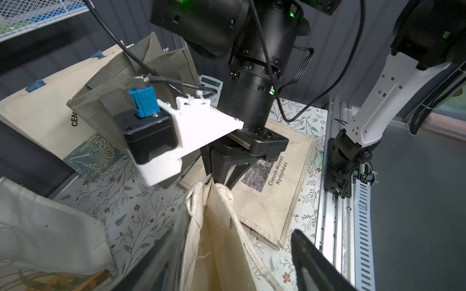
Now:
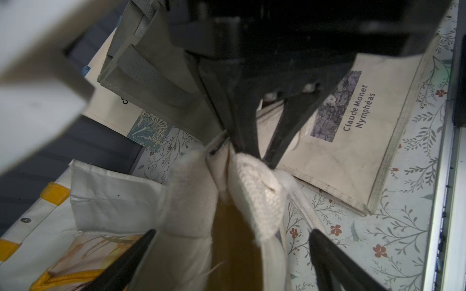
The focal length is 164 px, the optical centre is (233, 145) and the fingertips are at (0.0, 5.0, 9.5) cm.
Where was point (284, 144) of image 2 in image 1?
[233, 183]
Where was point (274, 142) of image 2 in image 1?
[229, 181]
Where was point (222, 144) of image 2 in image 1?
[209, 180]
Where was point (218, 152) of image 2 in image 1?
[208, 184]
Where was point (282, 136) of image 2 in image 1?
[233, 179]
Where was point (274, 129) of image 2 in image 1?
[230, 175]
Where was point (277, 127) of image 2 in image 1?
[231, 174]
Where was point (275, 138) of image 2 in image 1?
[230, 179]
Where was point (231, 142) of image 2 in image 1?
[212, 179]
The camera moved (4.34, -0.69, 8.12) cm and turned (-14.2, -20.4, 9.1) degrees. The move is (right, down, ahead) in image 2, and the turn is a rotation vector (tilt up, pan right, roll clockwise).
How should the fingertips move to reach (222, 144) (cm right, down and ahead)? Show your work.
Same point in image 1: (209, 180)
Lens distortion: small
With the camera's turn undone = (209, 180) rotated by (14.2, 20.4, -9.1) degrees = (271, 137)
Shift in x = 271 - 222 = 49 px
Pixels from centre = 271 - 233 = 38 px
Depth = (focal length * move right - pixels from centre * move ahead) / shift = (164 * 4.34 - 38 * 8.12) / 49 = (711.76 - 308.56) / 49 = 403.2 / 49 = 8.2 cm
Right of the camera = (x - centre x) * depth / focal length = (222 - 233) * 8.2 / 164 = -0.5 cm
Down from the camera = (y - centre y) * depth / focal length = (144 - 145) * 8.2 / 164 = 0.0 cm
From the fingertips = (right, down, depth) - fingertips = (-0.5, 0.0, 8.2) - (0.0, 5.0, 9.5) = (-0.5, -5.0, -1.3) cm
Is that point where the fingertips would close? no
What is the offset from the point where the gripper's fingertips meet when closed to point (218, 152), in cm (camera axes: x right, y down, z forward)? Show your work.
Same point in image 1: (208, 184)
Lens distortion: small
With the camera's turn undone = (208, 184) rotated by (14.2, 20.4, -9.1) degrees = (270, 141)
Shift in x = 270 - 218 = 52 px
Pixels from centre = 270 - 233 = 37 px
Depth = (focal length * move right - pixels from centre * move ahead) / shift = (164 * 4.34 - 37 * 8.12) / 52 = (711.76 - 300.44) / 52 = 411.32 / 52 = 7.9 cm
Right of the camera = (x - centre x) * depth / focal length = (218 - 233) * 7.9 / 164 = -0.7 cm
Down from the camera = (y - centre y) * depth / focal length = (152 - 145) * 7.9 / 164 = 0.3 cm
From the fingertips = (right, down, depth) - fingertips = (-0.7, 0.3, 7.9) - (0.0, 5.0, 9.5) = (-0.7, -4.7, -1.6) cm
Is that point where the fingertips would close? no
